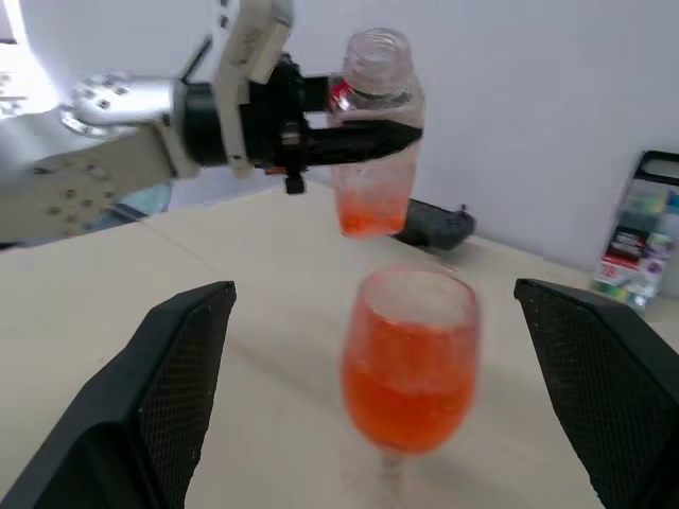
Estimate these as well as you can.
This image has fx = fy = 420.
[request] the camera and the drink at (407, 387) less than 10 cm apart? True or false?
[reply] False.
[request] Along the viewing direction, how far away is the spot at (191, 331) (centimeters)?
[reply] 7.5
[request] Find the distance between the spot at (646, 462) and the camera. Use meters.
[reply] 0.061
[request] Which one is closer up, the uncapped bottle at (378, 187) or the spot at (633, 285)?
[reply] uncapped bottle at (378, 187)
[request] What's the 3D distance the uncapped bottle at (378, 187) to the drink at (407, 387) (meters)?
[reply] 0.143
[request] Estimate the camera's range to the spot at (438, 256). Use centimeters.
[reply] 63.8
